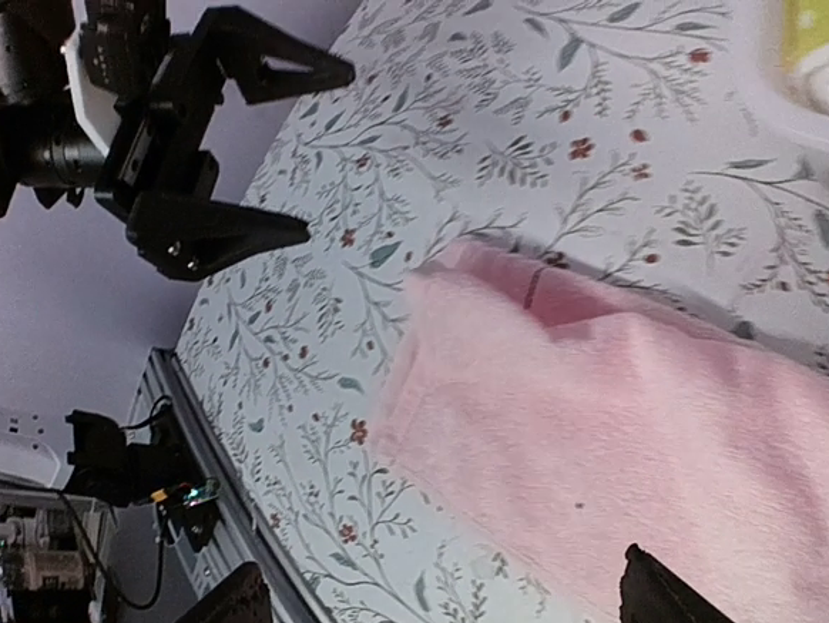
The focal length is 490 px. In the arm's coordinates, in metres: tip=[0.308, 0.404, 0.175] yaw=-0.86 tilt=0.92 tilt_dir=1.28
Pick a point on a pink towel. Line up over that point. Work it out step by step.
Pink towel: at (574, 416)
Where the gripper would land: (632, 515)
Error right in the picture ≈ -0.028 m
Error up in the picture ≈ 0.053 m
Picture right, in the arm's axes = (cos(yaw), sin(yaw)) = (cos(-0.86), sin(-0.86)) = (0.652, -0.758)
Picture up, in the arm's axes = (-sin(yaw), cos(yaw)) = (0.758, 0.652)
Move = error right × picture right + error up × picture up = -0.028 × (0.652, -0.758) + 0.053 × (0.758, 0.652) = (0.022, 0.056) m
New position = tip + move = (0.308, 0.404) + (0.022, 0.056) = (0.330, 0.460) m
Distance to move = √(0.022² + 0.056²) = 0.060 m
Lined up before the move (within 0.02 m)? 0.060 ≥ 0.02, so no
